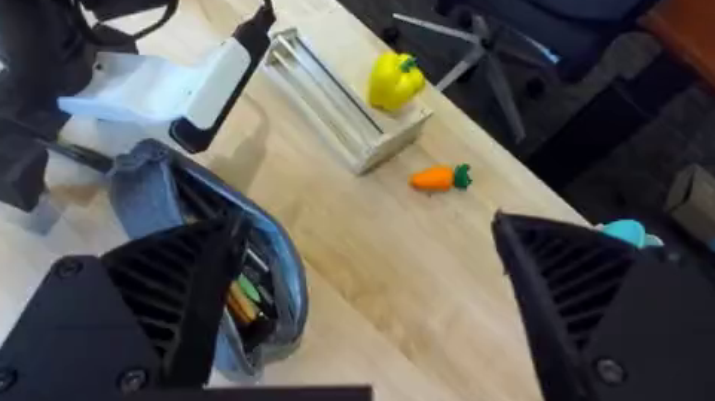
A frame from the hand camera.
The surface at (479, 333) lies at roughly 596 mm from the camera.
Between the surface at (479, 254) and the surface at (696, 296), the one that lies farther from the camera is the surface at (479, 254).
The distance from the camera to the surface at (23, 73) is 398 mm.
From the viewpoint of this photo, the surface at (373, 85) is 597 mm away.
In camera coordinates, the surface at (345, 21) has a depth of 675 mm.
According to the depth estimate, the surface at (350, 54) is 646 mm from the camera.
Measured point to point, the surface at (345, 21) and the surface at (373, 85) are 129 mm apart.
